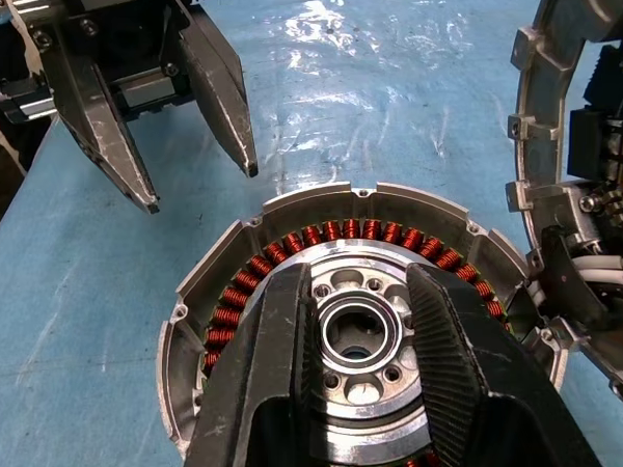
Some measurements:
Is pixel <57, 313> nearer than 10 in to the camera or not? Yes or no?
yes

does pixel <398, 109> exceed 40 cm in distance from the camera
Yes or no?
no

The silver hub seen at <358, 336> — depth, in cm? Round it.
Around 10 cm.

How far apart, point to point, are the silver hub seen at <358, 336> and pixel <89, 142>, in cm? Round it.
About 9 cm apart.

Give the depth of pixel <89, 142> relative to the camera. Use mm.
Looks like 112 mm.

